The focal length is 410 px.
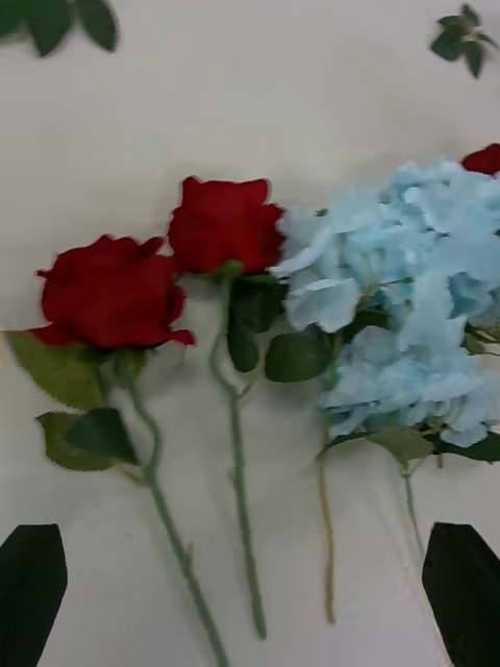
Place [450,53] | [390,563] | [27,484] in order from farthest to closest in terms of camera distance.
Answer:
[450,53]
[390,563]
[27,484]

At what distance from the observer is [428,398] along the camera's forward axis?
0.963ft

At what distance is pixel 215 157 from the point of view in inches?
13.46

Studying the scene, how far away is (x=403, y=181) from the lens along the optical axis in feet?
0.97

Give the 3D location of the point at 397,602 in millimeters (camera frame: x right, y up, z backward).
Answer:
(125, -225, -338)

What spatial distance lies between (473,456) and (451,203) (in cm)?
19.9

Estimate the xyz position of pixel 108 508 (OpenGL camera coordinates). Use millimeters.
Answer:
(-86, -108, -252)

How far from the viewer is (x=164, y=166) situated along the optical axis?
31.8 centimetres

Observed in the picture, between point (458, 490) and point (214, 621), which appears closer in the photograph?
point (214, 621)

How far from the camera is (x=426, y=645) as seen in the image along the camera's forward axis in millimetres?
343

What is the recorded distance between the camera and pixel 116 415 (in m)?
0.24

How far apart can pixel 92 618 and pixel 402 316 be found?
0.27 m

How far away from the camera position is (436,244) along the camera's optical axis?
0.29 m

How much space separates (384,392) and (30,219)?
0.27m

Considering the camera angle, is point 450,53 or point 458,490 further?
point 450,53

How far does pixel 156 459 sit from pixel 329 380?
0.439 feet

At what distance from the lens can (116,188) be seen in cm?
29.6

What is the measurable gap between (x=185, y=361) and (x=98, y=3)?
0.938 ft

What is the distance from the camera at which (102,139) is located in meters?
0.30

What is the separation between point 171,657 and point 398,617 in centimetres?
19.5

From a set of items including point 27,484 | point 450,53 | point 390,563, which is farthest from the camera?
point 450,53

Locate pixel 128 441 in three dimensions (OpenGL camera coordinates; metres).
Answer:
(-0.074, -0.067, -0.255)

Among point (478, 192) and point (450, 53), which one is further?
point (450, 53)
